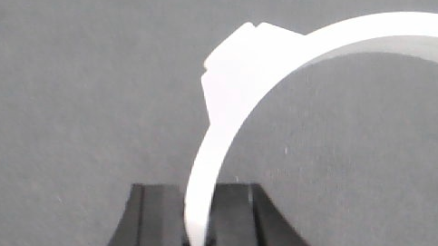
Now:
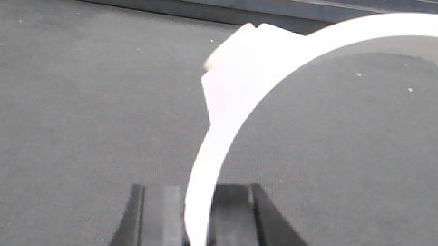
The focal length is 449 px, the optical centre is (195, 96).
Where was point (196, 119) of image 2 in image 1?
[196, 9]
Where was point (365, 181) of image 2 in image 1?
[409, 119]
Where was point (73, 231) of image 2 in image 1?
[16, 186]
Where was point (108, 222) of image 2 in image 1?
[63, 175]
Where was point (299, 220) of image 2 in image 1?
[313, 179]
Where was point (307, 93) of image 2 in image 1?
out of view
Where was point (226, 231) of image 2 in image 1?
moved
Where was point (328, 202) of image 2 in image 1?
[356, 153]
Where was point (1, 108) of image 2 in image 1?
out of view
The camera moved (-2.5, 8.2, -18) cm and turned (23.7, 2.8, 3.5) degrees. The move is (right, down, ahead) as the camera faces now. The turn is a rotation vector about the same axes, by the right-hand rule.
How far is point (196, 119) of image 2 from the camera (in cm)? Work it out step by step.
Same point in image 1: (196, 9)
Lens distortion: small
Corrected for the turn = (196, 9) rotated by (-23.7, -2.8, -3.5) degrees = (174, 198)
Disparity in y = 198 - 119 = 79 px
Pixels from centre = 198 - 96 = 102 px
Depth = (focal length × move down - pixels from centre × move ahead) / disparity = (449 × 8.2 - 102 × (-18)) / 79 = (3681.8 - (-1836)) / 79 = 5517.8 / 79 = 69.8 cm
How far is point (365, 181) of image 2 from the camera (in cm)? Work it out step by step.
Same point in image 1: (409, 119)
Lens distortion: small
Corrected for the turn = (409, 119) rotated by (-23.7, -2.8, -3.5) degrees = (411, 303)
Disparity in y = 303 - 181 = 122 px
Pixels from centre = 303 - 96 = 207 px
Depth = (focal length × move down - pixels from centre × move ahead) / disparity = (449 × 8.2 - 207 × (-18)) / 122 = (3681.8 - (-3726)) / 122 = 7407.8 / 122 = 60.7 cm
